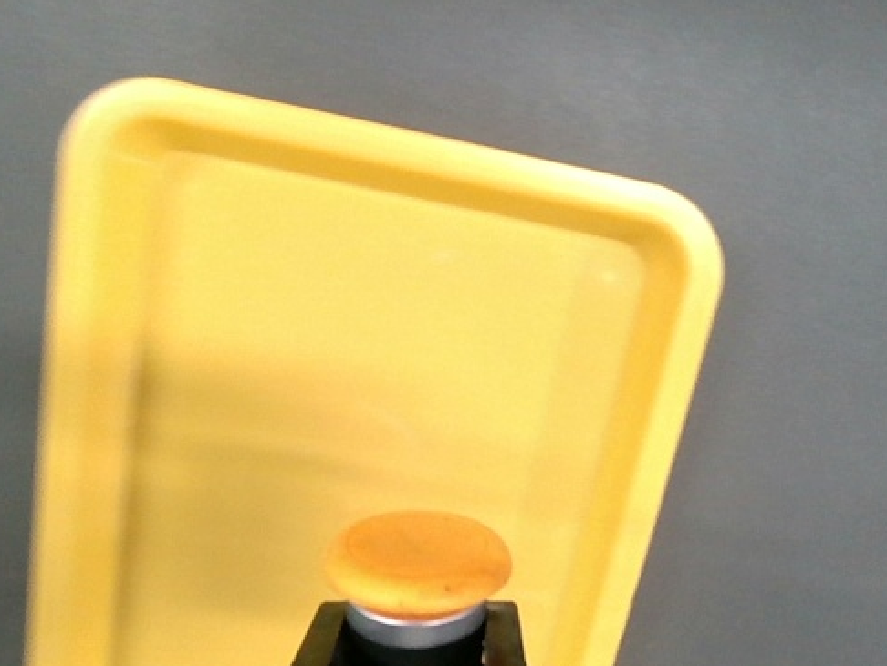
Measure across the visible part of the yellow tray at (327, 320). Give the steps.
Real span ≈ 26.7 cm
Edges: (43, 409), (673, 453)
Span in pixels = √((673 − 43)² + (453 − 409)²) = 632 px
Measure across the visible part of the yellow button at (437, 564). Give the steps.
Real span ≈ 3.6 cm
Edges: (325, 564), (510, 564)
Span in pixels = 510 − 325 = 185 px
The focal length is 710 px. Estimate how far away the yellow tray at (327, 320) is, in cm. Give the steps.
Depth = focal length × real span ÷ span in pixels = 710 × 26.7 ÷ 632 = 30.0 cm
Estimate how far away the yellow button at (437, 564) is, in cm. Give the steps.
Depth = focal length × real span ÷ span in pixels = 710 × 3.6 ÷ 185 = 13.8 cm
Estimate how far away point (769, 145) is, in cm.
29.9
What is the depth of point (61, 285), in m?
0.283
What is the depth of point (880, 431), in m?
0.327
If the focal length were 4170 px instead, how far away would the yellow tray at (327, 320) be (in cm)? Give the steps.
Depth = focal length × real span ÷ span in pixels = 4170 × 26.7 ÷ 632 = 176.2 cm
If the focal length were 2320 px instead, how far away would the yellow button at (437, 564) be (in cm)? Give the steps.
Depth = focal length × real span ÷ span in pixels = 2320 × 3.6 ÷ 185 = 45.1 cm
